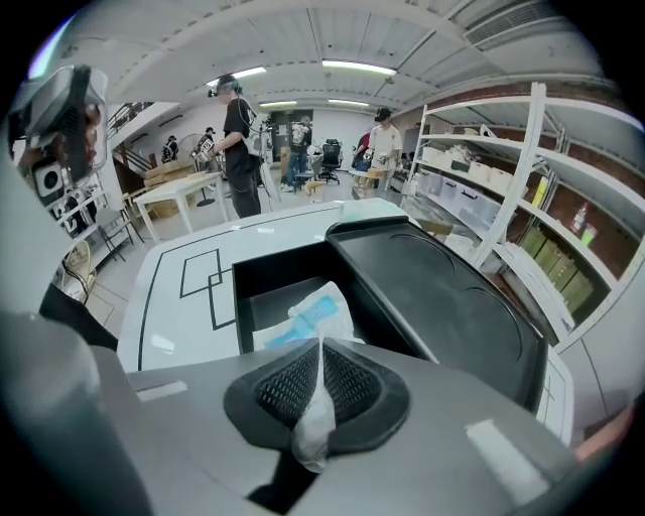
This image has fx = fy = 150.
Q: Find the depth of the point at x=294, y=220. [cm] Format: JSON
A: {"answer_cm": 35.3}
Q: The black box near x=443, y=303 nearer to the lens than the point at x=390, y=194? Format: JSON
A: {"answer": true}
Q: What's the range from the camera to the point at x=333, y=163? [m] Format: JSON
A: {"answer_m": 4.009}
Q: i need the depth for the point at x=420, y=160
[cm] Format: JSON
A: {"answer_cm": 193.1}
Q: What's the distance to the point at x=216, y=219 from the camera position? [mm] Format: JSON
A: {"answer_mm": 2096}
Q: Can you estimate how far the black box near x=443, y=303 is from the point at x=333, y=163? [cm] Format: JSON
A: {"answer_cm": 487.3}
